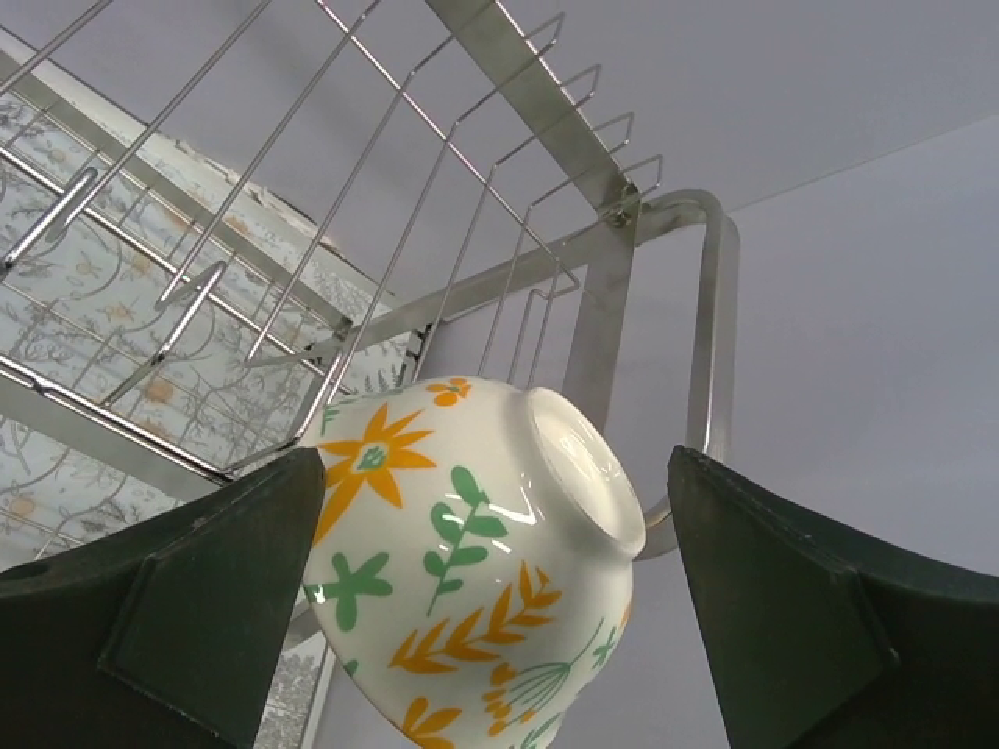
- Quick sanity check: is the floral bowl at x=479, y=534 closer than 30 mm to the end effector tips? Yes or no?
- Yes.
